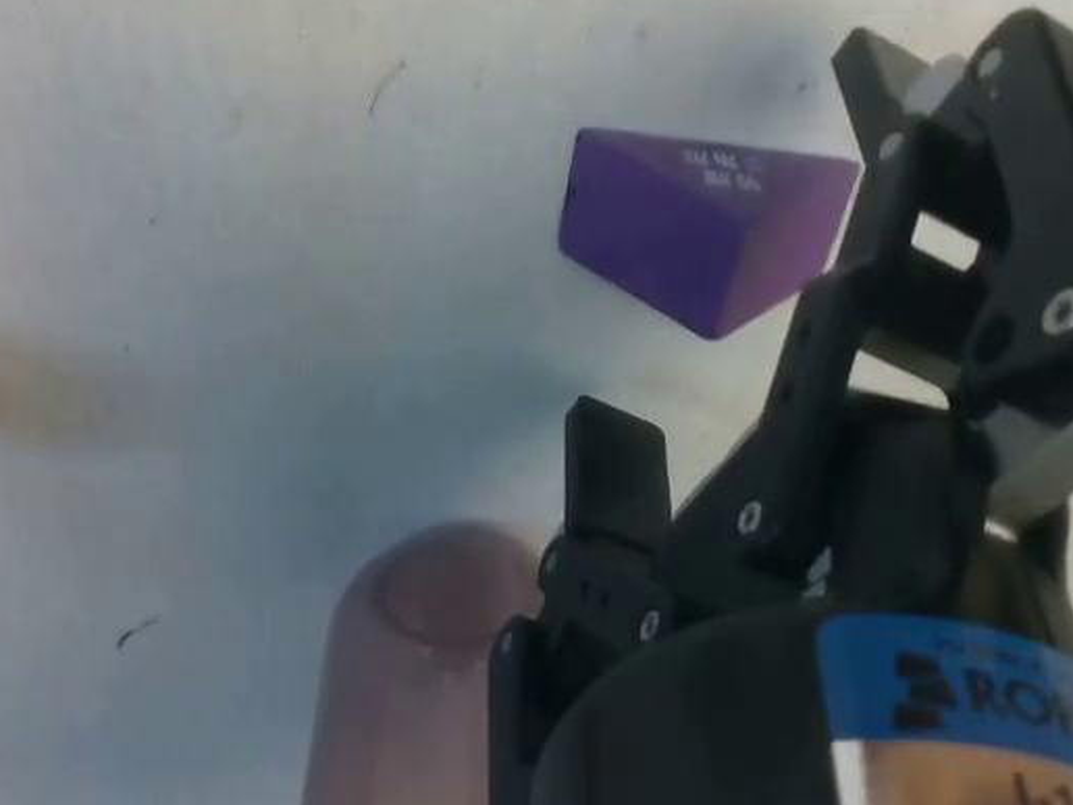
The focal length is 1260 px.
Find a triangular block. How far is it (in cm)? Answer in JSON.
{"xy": [701, 227], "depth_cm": 23.6}
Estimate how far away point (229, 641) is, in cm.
34.1
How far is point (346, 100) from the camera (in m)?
0.244
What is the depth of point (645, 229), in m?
0.245
